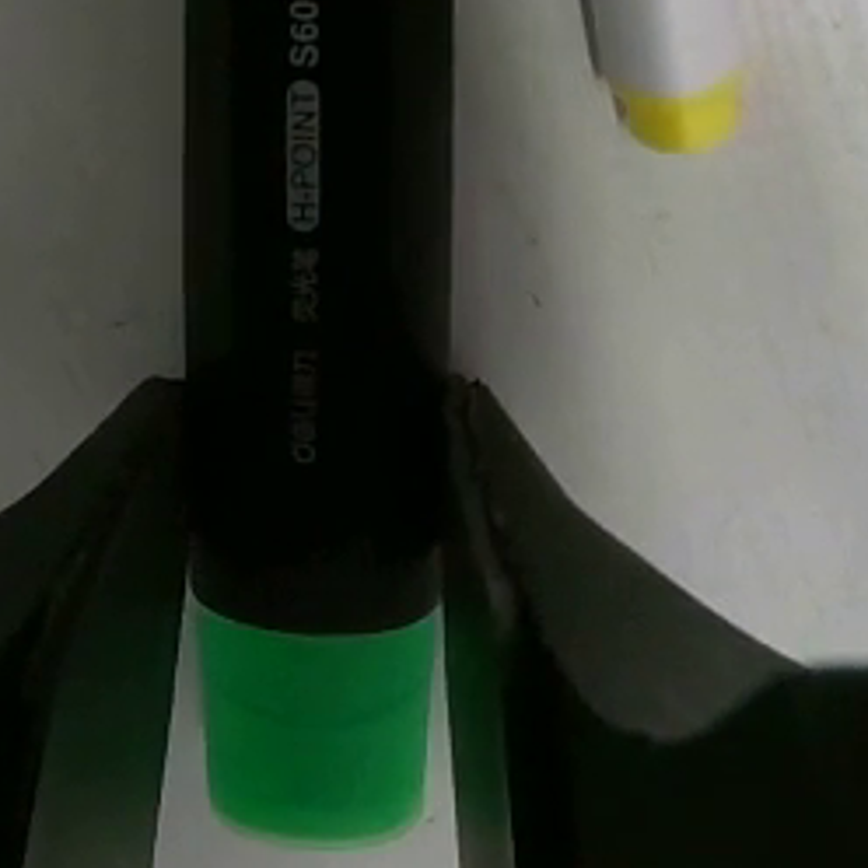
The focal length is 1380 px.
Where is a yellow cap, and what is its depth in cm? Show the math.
Position in the image: (701, 117)
Endpoints: (625, 124), (739, 110)
Size in pixels = √((739 − 625)² + (124 − 110)²) = 115 px
Real size ≈ 1.1 cm
Depth = focal length × real size / size in pixels = 1380 × 1.1 / 115 = 13.2 cm
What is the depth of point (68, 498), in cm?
10.5
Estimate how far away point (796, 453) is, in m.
0.150
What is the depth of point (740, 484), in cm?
15.2
